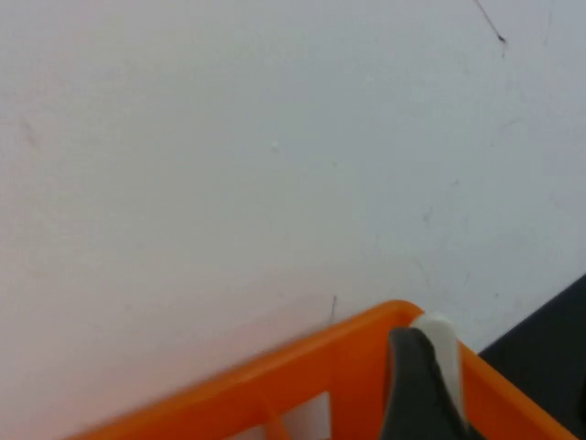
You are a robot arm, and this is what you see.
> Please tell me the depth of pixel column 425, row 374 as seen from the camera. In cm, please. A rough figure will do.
Roughly 9 centimeters.
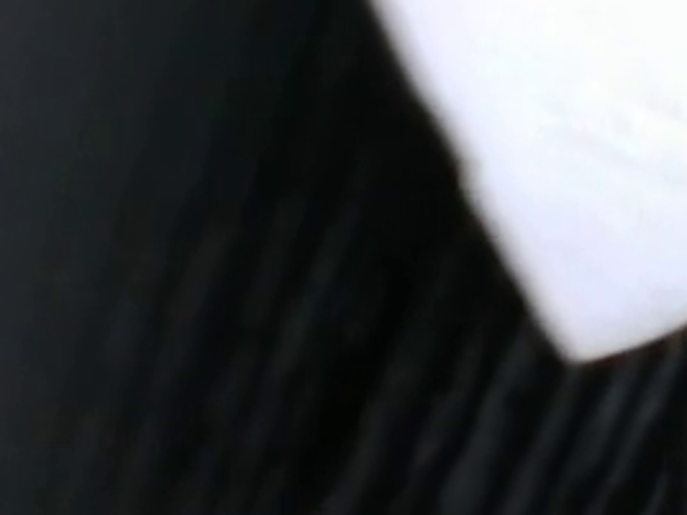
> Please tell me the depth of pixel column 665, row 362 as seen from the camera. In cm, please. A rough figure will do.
Roughly 14 centimeters.
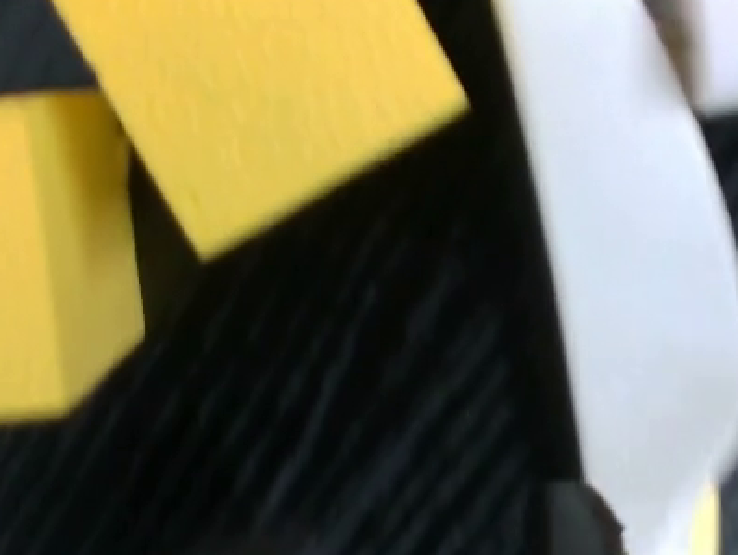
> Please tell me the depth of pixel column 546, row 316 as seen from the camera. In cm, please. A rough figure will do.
Roughly 16 centimeters.
